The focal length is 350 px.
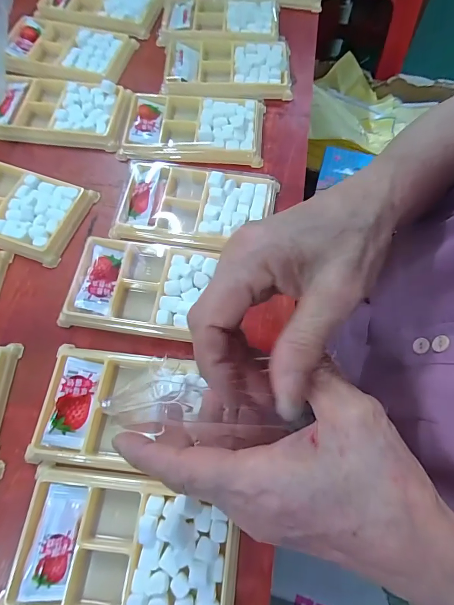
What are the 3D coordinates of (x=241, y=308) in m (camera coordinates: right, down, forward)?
(0.006, 0.003, 0.151)

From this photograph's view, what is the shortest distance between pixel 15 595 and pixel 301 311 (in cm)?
23.0

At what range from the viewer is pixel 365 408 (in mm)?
149

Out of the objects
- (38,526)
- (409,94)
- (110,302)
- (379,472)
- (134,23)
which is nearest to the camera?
(379,472)

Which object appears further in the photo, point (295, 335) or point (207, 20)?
point (207, 20)

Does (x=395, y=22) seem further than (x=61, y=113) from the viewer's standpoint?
Yes

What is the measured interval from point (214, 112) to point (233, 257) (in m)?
0.257

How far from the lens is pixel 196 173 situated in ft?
1.044

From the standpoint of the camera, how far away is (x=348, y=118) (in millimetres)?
835

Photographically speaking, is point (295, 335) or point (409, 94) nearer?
point (295, 335)

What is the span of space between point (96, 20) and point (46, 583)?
520 mm

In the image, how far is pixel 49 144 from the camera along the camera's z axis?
346 millimetres

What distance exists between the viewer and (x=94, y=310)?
0.902 ft

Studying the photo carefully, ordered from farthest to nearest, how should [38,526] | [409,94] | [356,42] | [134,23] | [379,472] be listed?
[356,42]
[409,94]
[134,23]
[38,526]
[379,472]

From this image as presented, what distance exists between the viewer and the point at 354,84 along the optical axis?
95.5 centimetres

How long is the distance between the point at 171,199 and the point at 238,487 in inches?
9.47

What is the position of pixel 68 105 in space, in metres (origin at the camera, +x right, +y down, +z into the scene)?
(-0.156, -0.196, 0.350)

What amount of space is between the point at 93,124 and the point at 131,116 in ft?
0.127

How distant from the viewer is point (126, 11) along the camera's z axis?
0.394m

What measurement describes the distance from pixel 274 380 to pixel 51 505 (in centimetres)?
17.7

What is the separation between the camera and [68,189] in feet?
1.021

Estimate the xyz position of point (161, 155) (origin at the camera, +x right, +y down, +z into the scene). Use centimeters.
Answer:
(-6.1, -13.9, 33.0)

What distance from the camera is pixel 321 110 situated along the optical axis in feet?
2.523
